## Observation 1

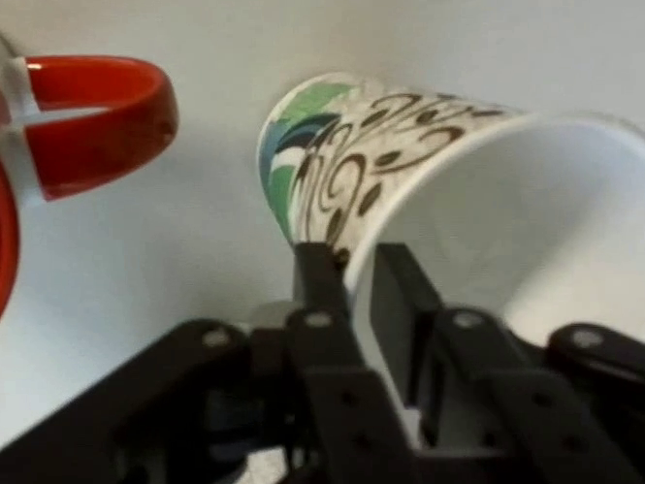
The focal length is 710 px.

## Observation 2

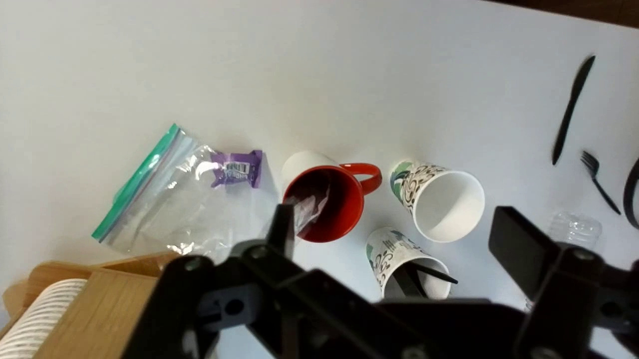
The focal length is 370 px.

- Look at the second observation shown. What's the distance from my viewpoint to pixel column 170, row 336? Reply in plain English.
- It's 3.2 inches away.
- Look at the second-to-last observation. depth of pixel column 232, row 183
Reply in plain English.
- Maybe 10.2 inches.
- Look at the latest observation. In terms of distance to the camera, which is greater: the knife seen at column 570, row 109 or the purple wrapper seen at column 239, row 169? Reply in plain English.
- The knife is the more distant one.
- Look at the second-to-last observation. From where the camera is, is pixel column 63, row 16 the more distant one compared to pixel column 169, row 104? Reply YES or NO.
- YES
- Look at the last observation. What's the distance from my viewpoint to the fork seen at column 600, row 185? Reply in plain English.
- Looks like 23.1 inches.
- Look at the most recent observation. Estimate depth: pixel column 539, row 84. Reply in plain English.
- I'd estimate 20.2 inches.
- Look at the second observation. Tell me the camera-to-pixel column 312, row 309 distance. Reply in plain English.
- 3.3 inches, roughly.
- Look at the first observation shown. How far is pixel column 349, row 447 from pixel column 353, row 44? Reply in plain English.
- About 7.4 inches.
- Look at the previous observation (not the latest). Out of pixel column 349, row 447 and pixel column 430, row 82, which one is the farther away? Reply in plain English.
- Pixel column 430, row 82 is more distant.
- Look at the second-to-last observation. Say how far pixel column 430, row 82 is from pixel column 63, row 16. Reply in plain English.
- Roughly 5.2 inches.
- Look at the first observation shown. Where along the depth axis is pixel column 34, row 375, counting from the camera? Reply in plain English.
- About 10.6 inches from the camera.
